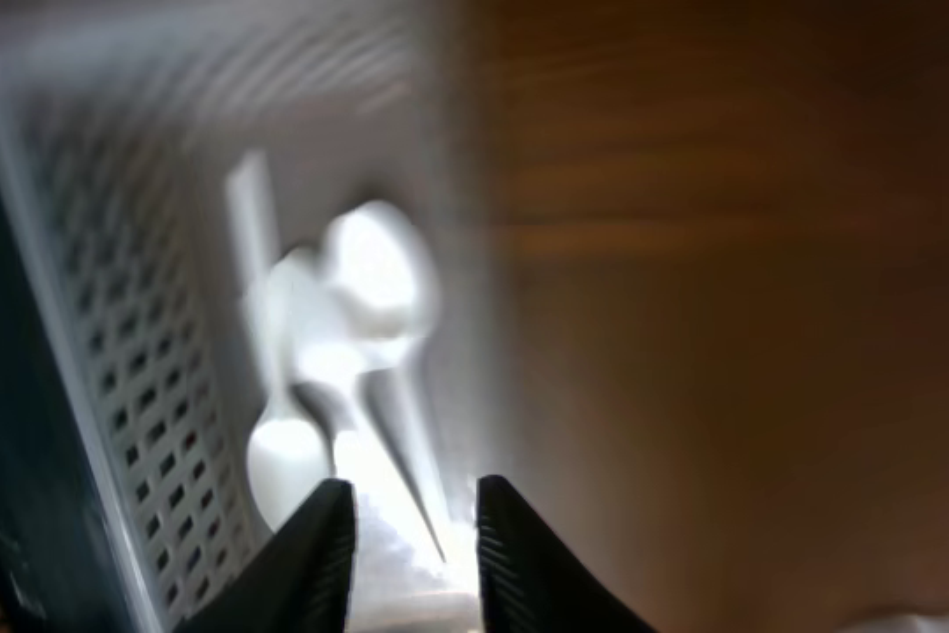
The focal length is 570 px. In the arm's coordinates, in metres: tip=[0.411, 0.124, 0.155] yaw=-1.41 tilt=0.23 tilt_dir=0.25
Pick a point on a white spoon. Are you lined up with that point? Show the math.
White spoon: pixel (382, 280)
Spot straight below the gripper: (415, 320)
Offset right in the picture ≈ -0.015 m
Offset up in the picture ≈ 0.018 m
Picture right, in the arm's axes = (cos(yaw), sin(yaw)) = (cos(-1.41), sin(-1.41)) = (0.160, -0.987)
Picture up, in the arm's axes = (-sin(yaw), cos(yaw)) = (0.987, 0.160)
Move = offset right × picture right + offset up × picture up = -0.015 × (0.160, -0.987) + 0.018 × (0.987, 0.160) = (0.015, 0.018) m
New position = tip + move = (0.411, 0.124) + (0.015, 0.018) = (0.426, 0.142) m
Distance to move = √(0.015² + 0.018²) = 0.023 m
Lined up (within 0.02 m)? 0.023 ≥ 0.02, so no
